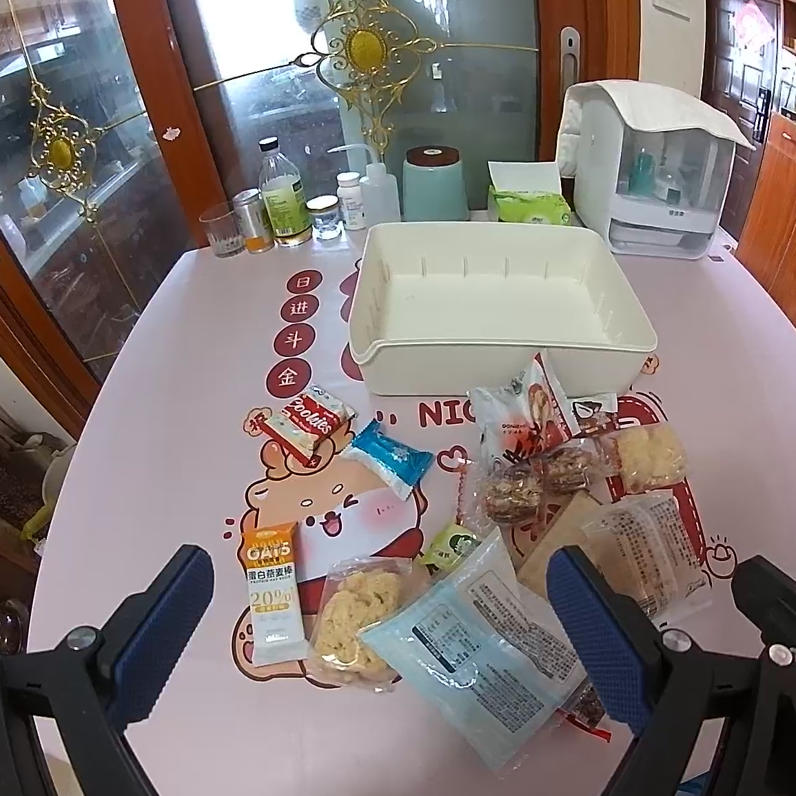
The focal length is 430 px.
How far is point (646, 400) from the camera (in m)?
0.407
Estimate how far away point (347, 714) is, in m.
0.274
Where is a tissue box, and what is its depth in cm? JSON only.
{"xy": [528, 204], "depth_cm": 57.6}
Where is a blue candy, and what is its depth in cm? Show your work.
Position in the image: (390, 459)
Opposite edges: (357, 434), (422, 480)
Span in the image = sqrt((422 - 357)^2 + (480 - 434)^2) = 80 px
Real span ≈ 7.4 cm
Distance from the camera = focal length * real span / span in the image = 430 * 7.4 / 80 = 39.8 cm
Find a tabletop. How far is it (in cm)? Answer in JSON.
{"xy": [159, 407], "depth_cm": 48.9}
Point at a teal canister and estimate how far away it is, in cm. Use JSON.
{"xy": [435, 183], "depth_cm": 57.5}
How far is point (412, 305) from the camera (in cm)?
53.2
